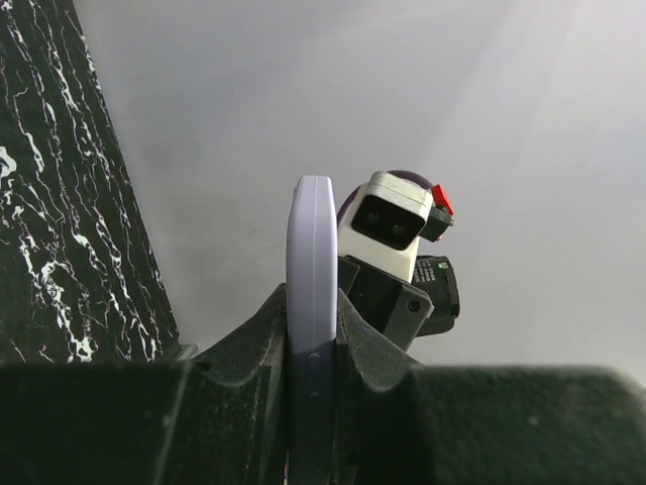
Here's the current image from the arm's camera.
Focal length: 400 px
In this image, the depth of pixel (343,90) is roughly 68.3 cm.
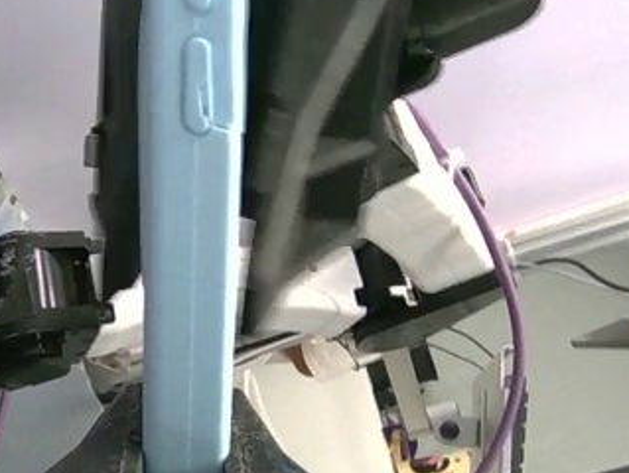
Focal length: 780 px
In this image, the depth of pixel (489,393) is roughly 81.3 cm.
